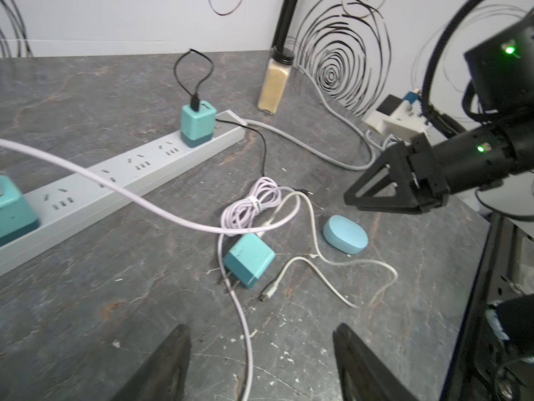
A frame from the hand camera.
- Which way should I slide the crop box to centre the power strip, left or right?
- Left
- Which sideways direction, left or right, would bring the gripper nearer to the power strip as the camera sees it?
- Left
